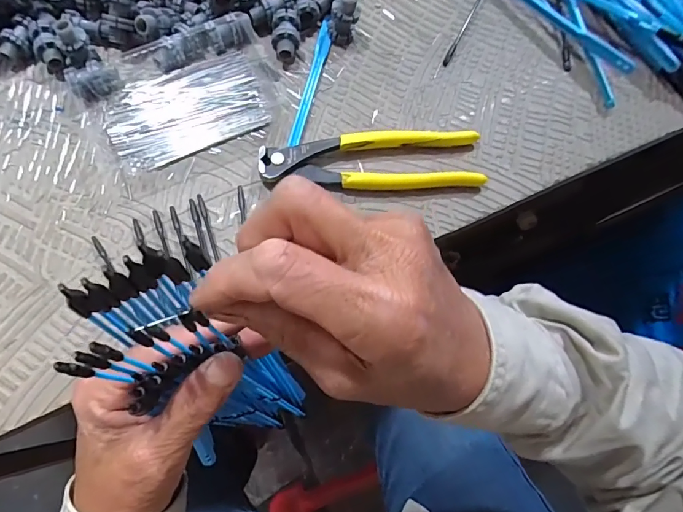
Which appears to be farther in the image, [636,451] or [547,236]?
[547,236]

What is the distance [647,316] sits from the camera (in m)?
0.58

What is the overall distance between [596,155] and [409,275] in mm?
273

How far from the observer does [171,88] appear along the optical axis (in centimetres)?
34.4

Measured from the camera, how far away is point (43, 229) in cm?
30.3

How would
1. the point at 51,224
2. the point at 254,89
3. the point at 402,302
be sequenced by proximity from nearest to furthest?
the point at 402,302, the point at 51,224, the point at 254,89

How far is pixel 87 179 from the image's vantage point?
1.041 feet

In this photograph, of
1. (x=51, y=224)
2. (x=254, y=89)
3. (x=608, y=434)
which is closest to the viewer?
(x=608, y=434)

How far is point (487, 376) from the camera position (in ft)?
0.58

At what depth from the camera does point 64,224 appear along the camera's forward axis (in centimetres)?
30.5

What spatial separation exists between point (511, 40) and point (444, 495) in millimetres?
432

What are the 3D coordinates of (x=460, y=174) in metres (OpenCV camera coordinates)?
(0.087, -0.060, 0.322)

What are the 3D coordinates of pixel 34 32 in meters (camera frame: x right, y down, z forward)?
(-0.253, -0.185, 0.335)

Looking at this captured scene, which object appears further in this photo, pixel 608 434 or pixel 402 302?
pixel 608 434

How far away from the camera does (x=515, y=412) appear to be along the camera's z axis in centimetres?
19.3

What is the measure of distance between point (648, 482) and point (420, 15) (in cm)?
37.0

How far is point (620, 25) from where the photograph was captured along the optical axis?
1.186 ft

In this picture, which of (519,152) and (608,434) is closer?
(608,434)

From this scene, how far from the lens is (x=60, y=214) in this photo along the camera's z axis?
0.31 meters

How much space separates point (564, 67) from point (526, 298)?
233 millimetres

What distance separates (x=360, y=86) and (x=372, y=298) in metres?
0.27

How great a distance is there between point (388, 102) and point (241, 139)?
0.12 metres

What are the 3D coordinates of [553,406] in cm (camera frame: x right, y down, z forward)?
(9.7, 6.9, 20.4)
